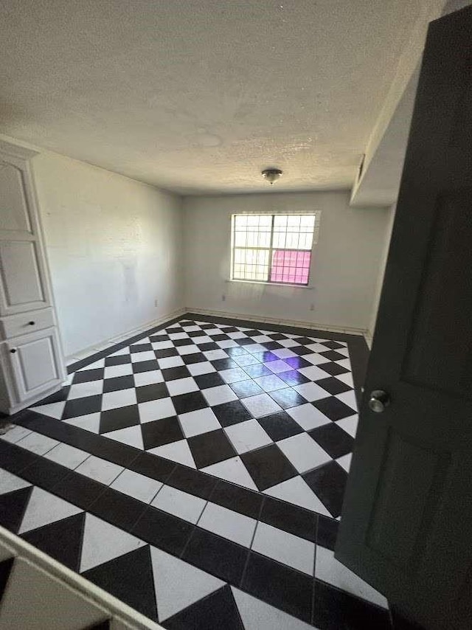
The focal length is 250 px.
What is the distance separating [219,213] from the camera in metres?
4.86

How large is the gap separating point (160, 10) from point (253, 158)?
1.78 meters

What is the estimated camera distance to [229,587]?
109cm

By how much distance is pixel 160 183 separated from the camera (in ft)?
12.9

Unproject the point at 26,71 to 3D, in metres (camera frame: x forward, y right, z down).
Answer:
(1.36, -1.14, -1.32)

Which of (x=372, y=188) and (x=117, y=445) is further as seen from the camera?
(x=372, y=188)

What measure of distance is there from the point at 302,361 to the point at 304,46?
9.35 ft

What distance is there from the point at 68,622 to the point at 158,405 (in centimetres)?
140

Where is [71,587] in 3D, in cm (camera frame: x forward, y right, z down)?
(106, -69, 115)

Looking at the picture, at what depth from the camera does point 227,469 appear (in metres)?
1.67

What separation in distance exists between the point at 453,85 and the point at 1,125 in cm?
298

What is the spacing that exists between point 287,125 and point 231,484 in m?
2.56

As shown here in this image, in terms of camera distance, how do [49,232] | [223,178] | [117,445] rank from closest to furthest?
[117,445] < [49,232] < [223,178]

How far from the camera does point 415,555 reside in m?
0.93

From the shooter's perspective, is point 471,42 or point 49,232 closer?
point 471,42

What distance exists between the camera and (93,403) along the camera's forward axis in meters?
2.30

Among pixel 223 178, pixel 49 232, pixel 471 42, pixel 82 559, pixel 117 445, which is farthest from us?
pixel 223 178

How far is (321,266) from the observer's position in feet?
14.6

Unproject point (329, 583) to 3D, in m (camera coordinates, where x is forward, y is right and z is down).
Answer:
(1.11, 0.41, 1.19)

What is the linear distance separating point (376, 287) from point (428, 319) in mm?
3744

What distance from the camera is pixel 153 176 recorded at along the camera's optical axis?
3549 mm

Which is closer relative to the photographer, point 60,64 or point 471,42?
point 471,42

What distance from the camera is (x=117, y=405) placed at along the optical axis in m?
2.29
